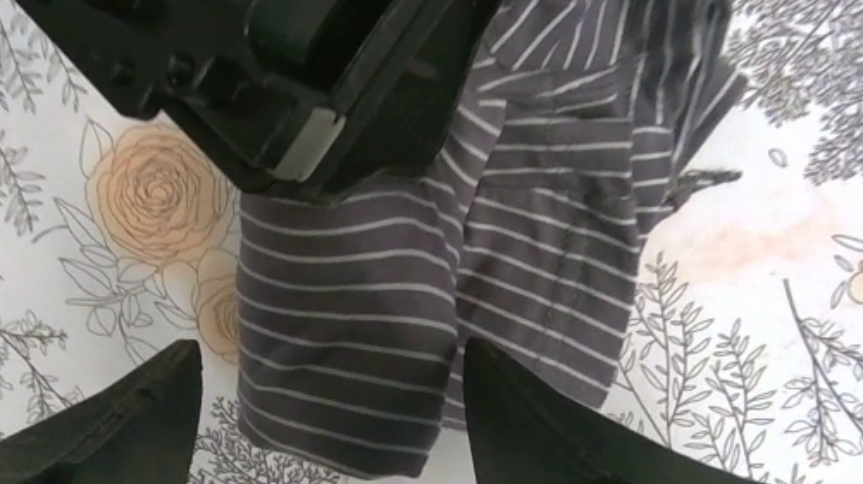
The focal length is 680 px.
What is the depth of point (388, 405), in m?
0.14
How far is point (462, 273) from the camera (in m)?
0.17
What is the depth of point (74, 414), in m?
0.10
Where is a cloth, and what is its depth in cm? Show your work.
Location: (600, 85)
Endpoints: (249, 438), (722, 60)
Size in pixels = √((722 − 249)² + (438 − 60)²) = 605 px
Real size ≈ 14.1 cm
Distance = focal length × real size / size in pixels = 680 × 14.1 / 605 = 15.8 cm
